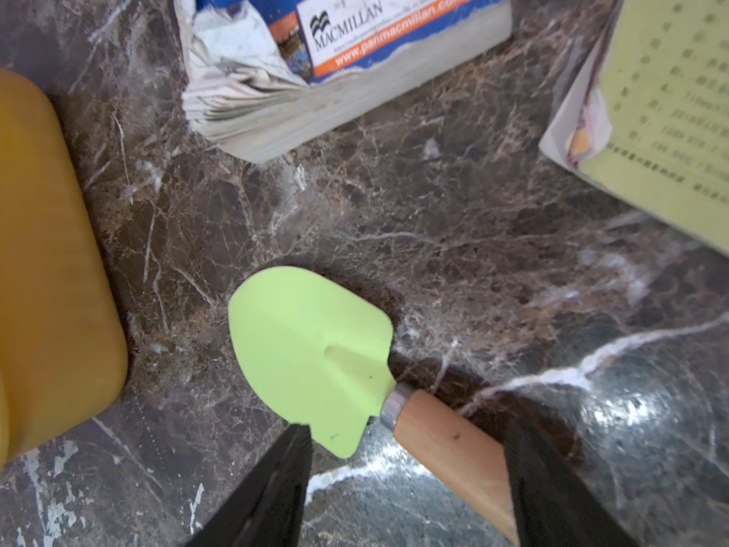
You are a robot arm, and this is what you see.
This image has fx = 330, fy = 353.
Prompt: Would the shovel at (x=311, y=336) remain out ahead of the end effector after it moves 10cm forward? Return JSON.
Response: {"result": false}

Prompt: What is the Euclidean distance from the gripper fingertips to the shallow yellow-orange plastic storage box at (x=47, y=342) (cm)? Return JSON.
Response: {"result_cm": 20.7}

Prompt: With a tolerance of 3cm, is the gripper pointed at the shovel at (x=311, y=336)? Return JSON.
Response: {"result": false}

